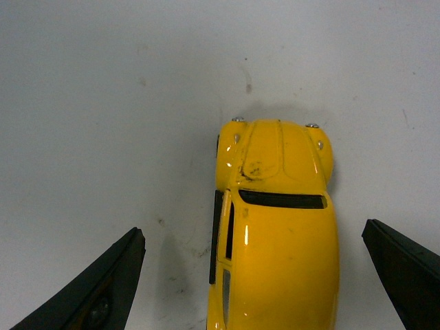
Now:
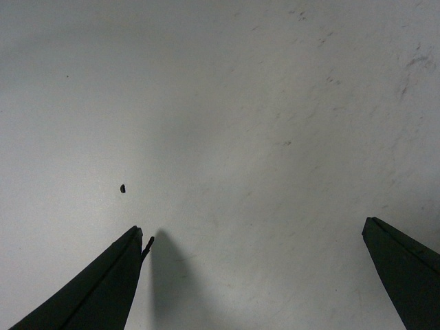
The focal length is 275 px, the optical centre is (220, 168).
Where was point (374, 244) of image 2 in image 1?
on the gripper
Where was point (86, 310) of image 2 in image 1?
on the gripper
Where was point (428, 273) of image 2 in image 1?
on the gripper
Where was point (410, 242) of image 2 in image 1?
on the gripper
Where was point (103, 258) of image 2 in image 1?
on the gripper
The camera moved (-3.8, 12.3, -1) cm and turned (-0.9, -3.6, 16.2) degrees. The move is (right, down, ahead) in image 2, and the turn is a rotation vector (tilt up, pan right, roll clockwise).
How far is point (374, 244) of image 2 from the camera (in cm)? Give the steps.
Match in image 1: it moves with the camera, so can't triangulate
Depth ≈ 9.0 cm
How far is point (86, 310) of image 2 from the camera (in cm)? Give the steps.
Match in image 1: it moves with the camera, so can't triangulate
Depth ≈ 6.5 cm
